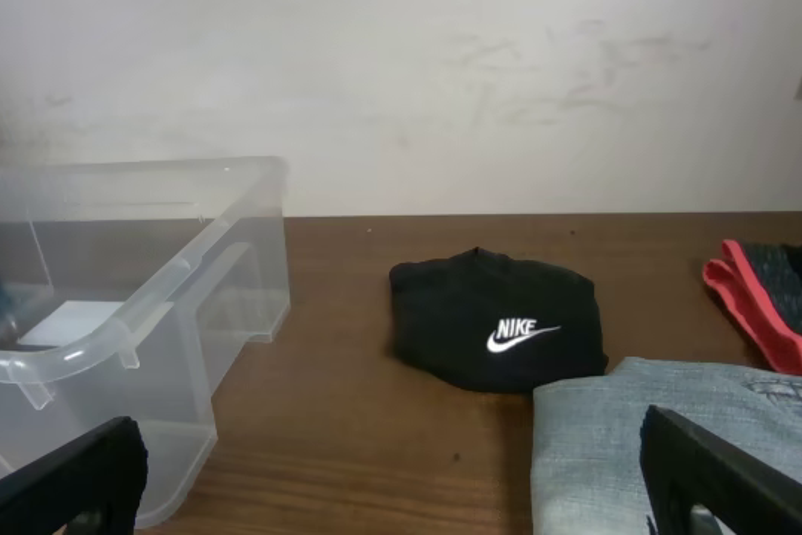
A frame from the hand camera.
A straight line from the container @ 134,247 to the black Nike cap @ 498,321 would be 13.0 inches long.
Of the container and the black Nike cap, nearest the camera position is the black Nike cap.
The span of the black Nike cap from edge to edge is 6.2 inches.
